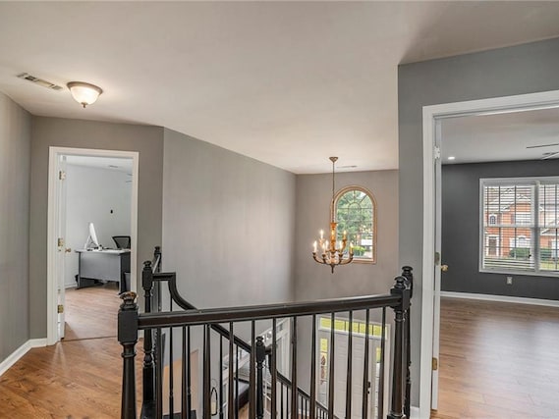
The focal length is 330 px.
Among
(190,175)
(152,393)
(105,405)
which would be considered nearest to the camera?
(152,393)

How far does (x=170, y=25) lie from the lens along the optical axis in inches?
73.7

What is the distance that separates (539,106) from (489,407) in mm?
2135

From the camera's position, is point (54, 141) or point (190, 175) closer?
point (54, 141)

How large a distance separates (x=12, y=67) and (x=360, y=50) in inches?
97.4

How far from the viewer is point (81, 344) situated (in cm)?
365

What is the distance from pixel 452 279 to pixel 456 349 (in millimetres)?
3053

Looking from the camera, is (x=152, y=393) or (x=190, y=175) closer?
(x=152, y=393)

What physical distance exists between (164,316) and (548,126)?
176 inches

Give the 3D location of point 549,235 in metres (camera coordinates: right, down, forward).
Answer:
(4.71, 0.44, 5.62)

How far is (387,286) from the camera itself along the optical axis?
6967 millimetres

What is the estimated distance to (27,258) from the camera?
3.56m

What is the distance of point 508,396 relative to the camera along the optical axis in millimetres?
2541

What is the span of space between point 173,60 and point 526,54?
2237 mm

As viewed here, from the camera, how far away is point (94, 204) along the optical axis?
7.40 meters

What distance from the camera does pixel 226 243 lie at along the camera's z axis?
17.2 ft

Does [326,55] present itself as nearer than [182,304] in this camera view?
Yes

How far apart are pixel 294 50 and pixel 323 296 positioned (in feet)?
20.1

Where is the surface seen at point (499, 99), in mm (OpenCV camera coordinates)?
(1356, -678, 1995)

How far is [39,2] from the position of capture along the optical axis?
1.72 metres

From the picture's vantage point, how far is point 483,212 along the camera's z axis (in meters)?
6.06

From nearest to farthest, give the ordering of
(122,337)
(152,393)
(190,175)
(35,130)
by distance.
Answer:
1. (122,337)
2. (152,393)
3. (35,130)
4. (190,175)

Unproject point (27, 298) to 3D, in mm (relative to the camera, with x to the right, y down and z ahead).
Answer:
(-2613, 926, 3531)
